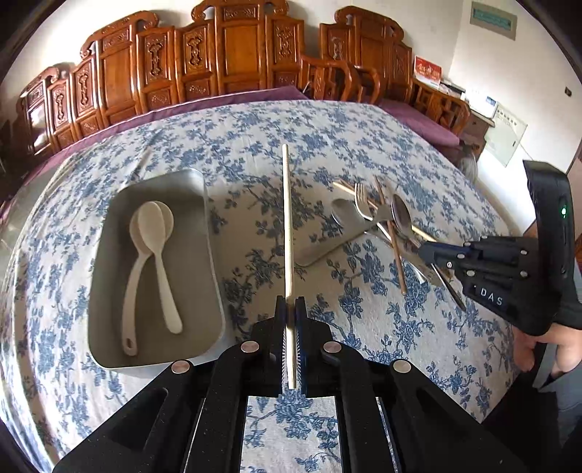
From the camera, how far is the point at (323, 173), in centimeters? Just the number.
33.0
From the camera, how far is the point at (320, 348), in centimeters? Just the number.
8.0
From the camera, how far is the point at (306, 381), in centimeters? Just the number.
6.7
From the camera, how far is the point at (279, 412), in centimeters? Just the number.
14.4
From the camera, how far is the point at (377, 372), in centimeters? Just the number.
7.0
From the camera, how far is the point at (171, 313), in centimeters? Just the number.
17.6
